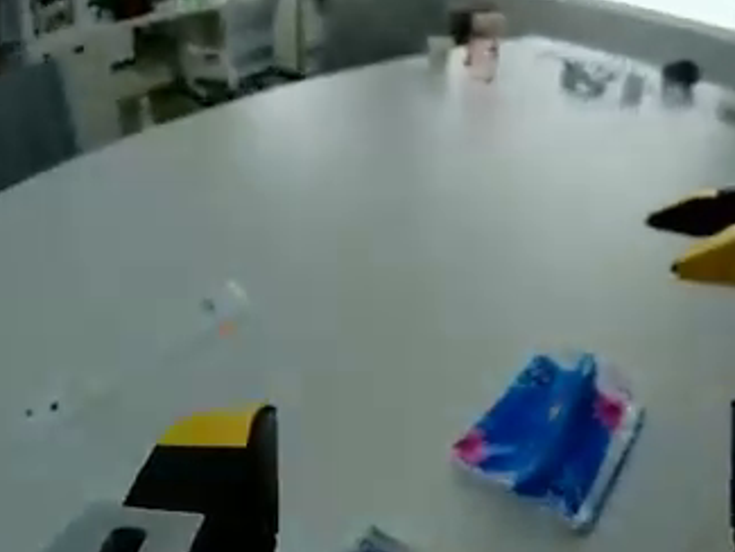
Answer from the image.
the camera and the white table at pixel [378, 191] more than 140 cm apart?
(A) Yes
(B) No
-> B
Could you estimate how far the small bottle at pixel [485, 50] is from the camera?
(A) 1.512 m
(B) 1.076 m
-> B
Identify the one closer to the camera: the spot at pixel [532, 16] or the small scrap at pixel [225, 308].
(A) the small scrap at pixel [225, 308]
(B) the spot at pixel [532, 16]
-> A
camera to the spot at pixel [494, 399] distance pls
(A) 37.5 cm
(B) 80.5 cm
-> A
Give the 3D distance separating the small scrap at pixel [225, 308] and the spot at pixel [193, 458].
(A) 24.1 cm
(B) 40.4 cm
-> B
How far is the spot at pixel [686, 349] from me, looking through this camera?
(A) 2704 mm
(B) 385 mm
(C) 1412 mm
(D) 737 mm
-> B
